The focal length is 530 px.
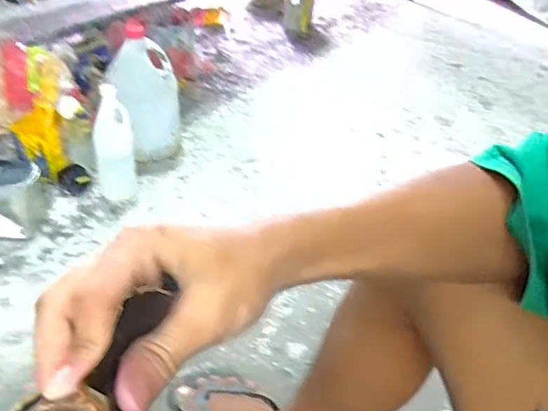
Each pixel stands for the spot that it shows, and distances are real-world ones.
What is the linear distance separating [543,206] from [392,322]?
209 millimetres

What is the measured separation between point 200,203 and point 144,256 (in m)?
0.960

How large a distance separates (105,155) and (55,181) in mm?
148

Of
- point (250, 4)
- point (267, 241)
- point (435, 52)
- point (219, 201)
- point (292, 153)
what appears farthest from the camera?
point (250, 4)

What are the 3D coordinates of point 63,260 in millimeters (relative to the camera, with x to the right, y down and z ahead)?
(-417, 109, 1043)

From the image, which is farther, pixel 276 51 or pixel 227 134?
pixel 276 51

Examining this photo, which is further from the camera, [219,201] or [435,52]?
[435,52]

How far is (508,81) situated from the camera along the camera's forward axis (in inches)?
74.39

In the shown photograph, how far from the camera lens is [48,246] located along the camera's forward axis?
1.064 metres

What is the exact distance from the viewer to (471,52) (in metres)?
2.120

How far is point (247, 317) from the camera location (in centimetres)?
27.1

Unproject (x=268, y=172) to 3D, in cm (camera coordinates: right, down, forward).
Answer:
(-1.5, -9.0, 141.9)

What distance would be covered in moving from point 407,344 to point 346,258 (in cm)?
21.5

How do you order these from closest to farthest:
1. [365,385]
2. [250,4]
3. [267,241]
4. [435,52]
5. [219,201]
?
[267,241] < [365,385] < [219,201] < [435,52] < [250,4]

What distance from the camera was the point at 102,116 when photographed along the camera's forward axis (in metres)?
1.130

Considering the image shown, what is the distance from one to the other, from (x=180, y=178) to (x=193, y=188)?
0.052 meters

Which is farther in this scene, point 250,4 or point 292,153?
point 250,4

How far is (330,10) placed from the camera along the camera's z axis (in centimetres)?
247.2

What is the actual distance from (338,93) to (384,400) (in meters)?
1.265

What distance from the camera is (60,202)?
1180mm

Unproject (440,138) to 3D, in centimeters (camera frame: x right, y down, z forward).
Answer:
(48.9, -19.7, 154.4)

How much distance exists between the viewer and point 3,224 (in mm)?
1048

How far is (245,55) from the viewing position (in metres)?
1.972
